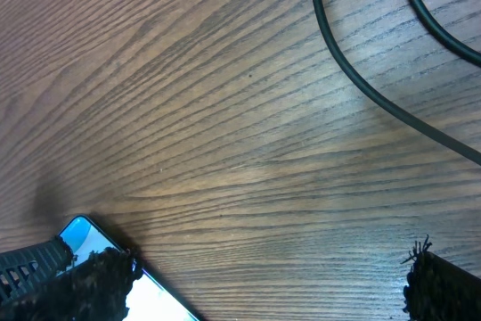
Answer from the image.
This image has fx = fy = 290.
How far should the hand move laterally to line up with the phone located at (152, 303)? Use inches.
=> Should be 4.1 inches left.
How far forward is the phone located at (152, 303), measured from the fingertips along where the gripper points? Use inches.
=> 4.0 inches from the fingertips.
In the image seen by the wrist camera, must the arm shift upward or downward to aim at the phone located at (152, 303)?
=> Down, in the camera frame.
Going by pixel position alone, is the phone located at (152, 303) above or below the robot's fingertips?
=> The phone located at (152, 303) appears below the robot's fingertips in the photo.
